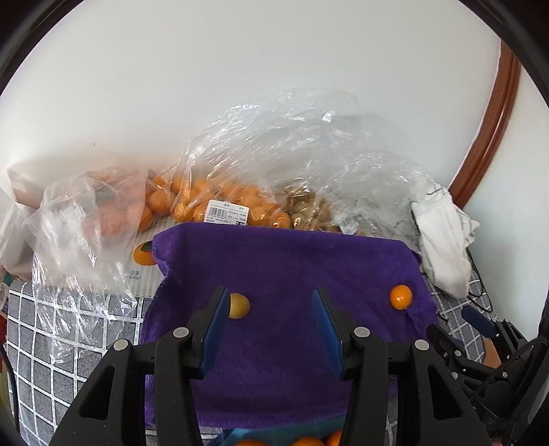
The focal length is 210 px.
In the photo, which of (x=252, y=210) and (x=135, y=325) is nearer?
(x=135, y=325)

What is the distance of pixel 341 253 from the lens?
277 millimetres

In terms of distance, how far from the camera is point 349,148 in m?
0.30

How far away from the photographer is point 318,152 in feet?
0.98

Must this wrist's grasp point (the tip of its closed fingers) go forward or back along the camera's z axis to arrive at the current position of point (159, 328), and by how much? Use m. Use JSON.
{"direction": "forward", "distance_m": 0.020}

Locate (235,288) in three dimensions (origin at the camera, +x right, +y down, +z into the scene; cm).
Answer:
(-4.0, 5.6, 22.7)

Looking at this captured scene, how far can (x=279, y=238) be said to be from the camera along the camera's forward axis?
0.833 ft

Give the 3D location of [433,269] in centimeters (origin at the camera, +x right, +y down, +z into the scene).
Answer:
(27.7, 5.3, 28.0)

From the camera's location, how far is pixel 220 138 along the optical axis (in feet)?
0.83

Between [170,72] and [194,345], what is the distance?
31.7 cm

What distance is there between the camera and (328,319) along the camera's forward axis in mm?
86

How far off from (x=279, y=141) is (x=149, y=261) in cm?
23.9

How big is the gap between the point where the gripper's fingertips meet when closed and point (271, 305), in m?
0.10

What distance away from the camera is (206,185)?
27.5cm

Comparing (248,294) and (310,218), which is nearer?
(248,294)

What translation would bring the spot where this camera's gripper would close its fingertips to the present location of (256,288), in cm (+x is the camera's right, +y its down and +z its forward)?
(-1.7, 2.1, 10.2)

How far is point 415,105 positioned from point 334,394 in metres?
0.48

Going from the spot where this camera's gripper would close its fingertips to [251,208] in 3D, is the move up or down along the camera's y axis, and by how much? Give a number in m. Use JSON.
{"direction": "up", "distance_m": 0.074}

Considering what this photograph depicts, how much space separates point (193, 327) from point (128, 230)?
0.598 feet

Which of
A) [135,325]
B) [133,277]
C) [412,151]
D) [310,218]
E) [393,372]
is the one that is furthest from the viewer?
[412,151]

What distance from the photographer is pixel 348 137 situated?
0.30 metres

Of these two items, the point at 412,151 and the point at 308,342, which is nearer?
the point at 308,342

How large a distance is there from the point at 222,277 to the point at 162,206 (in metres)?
0.14

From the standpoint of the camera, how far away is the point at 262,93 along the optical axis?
0.824 ft

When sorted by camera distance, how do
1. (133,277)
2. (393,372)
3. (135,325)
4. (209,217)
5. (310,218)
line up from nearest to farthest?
1. (393,372)
2. (135,325)
3. (133,277)
4. (209,217)
5. (310,218)

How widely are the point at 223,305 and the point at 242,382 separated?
11.9 centimetres

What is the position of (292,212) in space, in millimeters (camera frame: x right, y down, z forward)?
(31, -37, 308)
